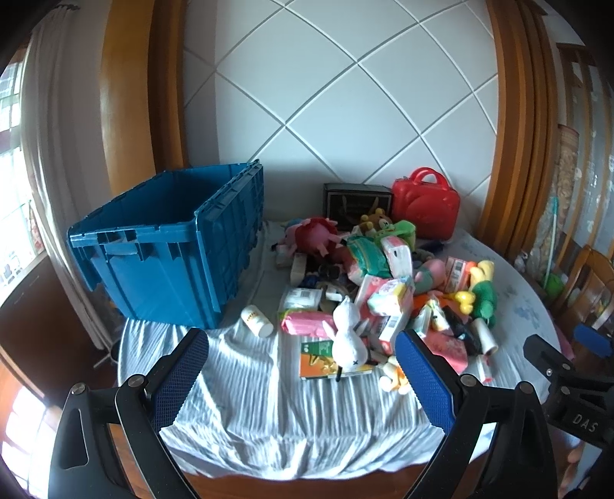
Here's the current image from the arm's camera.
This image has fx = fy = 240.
In this image, the depth of the spot at pixel column 475, row 143 is roughly 84.6 centimetres.
The distance separating the spot at pixel column 431, row 237 and the spot at pixel column 203, row 267 is roughly 90.6 centimetres.
In terms of distance to the camera, between the spot at pixel column 385, row 353 and the spot at pixel column 377, row 272 the larger belongs to the spot at pixel column 377, row 272.
Looking through the camera, the spot at pixel column 403, row 407 is about 36.7 centimetres away.
From the spot at pixel column 475, row 143 to the spot at pixel column 385, row 353 it is 113.5 centimetres.
